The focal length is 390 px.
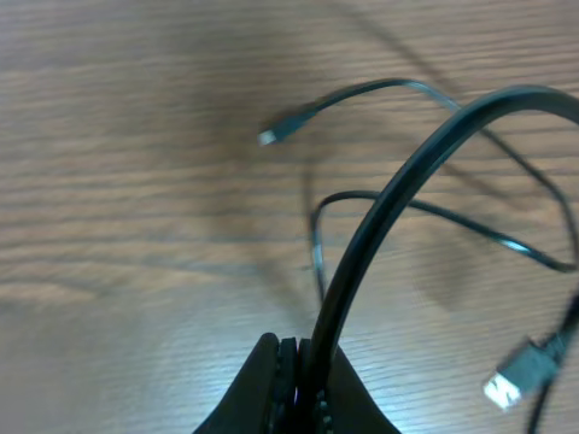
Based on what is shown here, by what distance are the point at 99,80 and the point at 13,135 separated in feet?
0.20

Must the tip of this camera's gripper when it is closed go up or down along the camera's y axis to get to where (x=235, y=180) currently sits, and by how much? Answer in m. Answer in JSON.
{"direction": "up", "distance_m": 0.056}

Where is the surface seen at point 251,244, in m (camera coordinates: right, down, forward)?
(-0.023, 0.016, 0.236)

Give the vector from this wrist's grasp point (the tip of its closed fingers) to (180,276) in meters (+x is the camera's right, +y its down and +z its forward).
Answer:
(-0.065, 0.001, 0.137)

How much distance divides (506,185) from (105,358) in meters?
0.27

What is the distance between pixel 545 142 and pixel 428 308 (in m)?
0.13

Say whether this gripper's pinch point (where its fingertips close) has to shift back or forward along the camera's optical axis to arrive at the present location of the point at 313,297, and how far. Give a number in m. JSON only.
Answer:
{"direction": "forward", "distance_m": 0.139}

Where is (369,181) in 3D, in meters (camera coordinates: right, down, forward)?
(0.050, -0.022, 0.243)

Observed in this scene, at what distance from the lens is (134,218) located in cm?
23.4

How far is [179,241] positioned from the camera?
234 millimetres

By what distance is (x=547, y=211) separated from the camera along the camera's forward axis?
0.808ft

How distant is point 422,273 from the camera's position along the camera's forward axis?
23.9 cm

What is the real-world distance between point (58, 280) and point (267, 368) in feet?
0.66

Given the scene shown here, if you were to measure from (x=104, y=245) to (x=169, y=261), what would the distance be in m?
0.04

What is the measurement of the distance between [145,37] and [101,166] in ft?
0.28

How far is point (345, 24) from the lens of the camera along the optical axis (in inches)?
9.91

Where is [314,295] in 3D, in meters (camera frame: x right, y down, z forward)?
(0.015, 0.047, 0.234)

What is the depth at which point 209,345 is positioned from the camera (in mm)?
229

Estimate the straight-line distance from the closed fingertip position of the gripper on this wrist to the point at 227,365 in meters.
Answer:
0.15

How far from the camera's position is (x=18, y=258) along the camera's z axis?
0.749 feet

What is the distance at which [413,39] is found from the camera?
25.3 cm

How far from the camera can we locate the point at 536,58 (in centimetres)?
25.6
